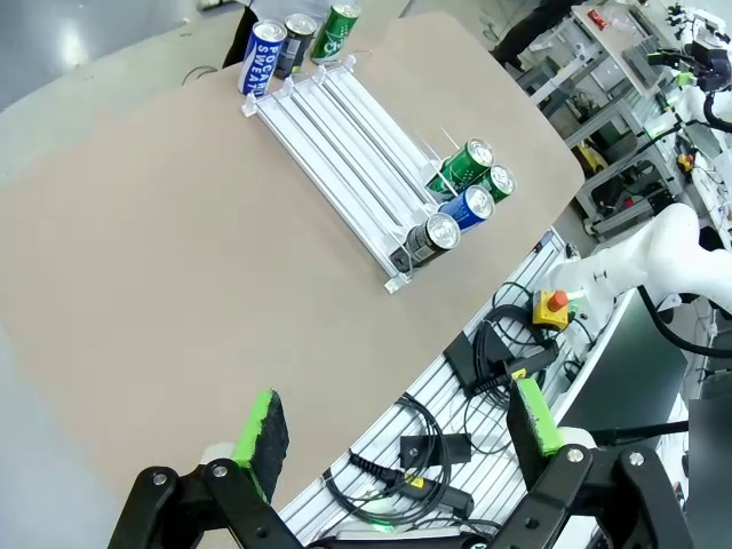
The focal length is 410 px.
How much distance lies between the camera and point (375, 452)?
691 millimetres

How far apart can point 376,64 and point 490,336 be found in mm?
612

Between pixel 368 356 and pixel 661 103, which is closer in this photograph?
pixel 368 356

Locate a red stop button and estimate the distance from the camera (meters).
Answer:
(556, 302), 0.837 meters

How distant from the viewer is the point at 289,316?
55.3cm

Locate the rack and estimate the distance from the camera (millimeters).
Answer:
(344,138), 668 millimeters

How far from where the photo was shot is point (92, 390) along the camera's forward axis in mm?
422

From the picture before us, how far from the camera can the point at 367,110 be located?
2.320 ft

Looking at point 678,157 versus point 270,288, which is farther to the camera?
point 678,157

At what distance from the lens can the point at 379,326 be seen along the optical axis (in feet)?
1.973

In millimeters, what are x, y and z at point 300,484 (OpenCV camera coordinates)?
(-84, 266, 491)

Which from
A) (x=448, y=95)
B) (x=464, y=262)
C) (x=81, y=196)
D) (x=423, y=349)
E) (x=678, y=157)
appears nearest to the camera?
(x=81, y=196)

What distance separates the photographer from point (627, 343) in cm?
95.9

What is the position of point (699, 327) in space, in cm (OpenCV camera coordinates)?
(306.3, 43.7, 290.3)

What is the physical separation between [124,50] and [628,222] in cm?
293.4

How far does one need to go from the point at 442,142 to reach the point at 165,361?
2.026 ft

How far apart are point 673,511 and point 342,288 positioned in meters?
0.540

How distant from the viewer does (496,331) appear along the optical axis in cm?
87.0

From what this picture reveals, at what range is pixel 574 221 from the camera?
2.369 metres
